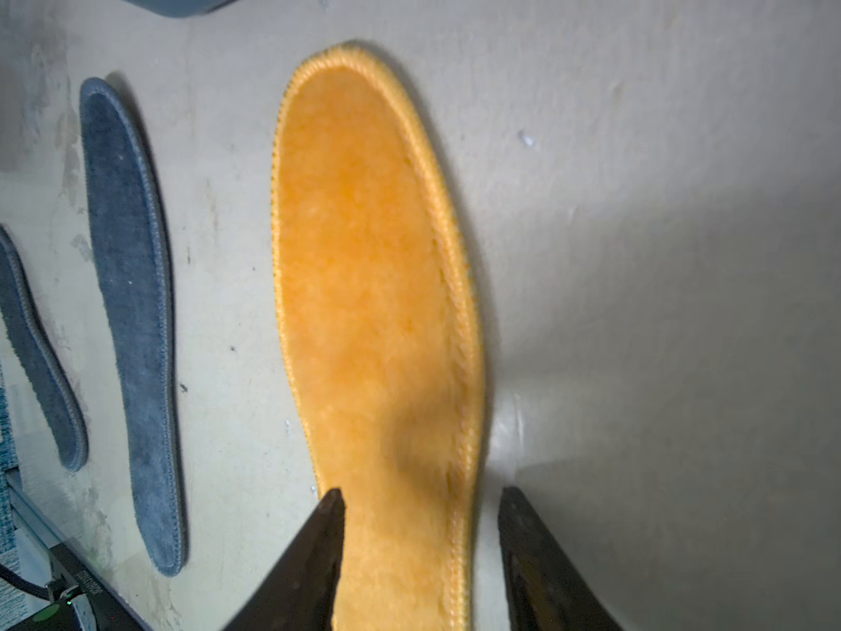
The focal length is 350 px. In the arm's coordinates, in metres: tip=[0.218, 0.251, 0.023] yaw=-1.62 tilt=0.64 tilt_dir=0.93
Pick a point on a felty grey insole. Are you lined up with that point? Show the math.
Felty grey insole: at (126, 217)
Going straight down, the gripper lands at: (442, 496)
Error right in the image: about -0.187 m
Error up in the image: about 0.085 m
Image right, in the arm's axes = (cos(yaw), sin(yaw)) = (cos(-1.62), sin(-1.62)) = (-0.049, -0.999)
Image up, in the arm's axes = (-sin(yaw), cos(yaw)) = (0.999, -0.049)
Move = error right * image right + error up * image up = -0.187 * (-0.049, -0.999) + 0.085 * (0.999, -0.049) = (0.094, 0.183) m
Target = tip + move = (0.218, 0.251) + (0.094, 0.183) = (0.312, 0.434) m
Distance to move = sqrt(0.094^2 + 0.183^2) = 0.206 m
Lined up (within 0.02 m)? 0.206 >= 0.02, so no
